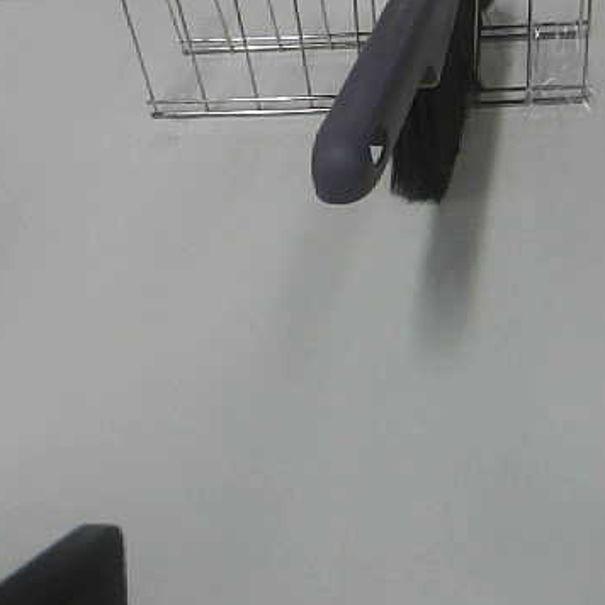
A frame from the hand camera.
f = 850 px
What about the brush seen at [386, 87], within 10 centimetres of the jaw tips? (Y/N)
N
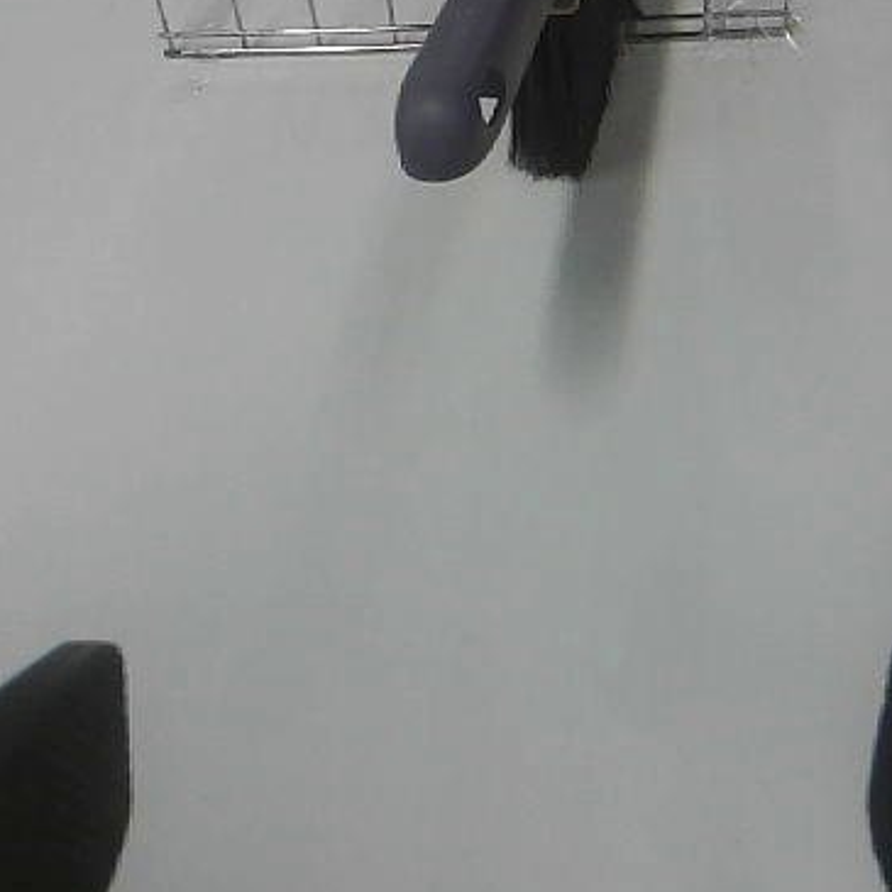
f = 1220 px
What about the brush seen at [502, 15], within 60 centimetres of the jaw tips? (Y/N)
Y
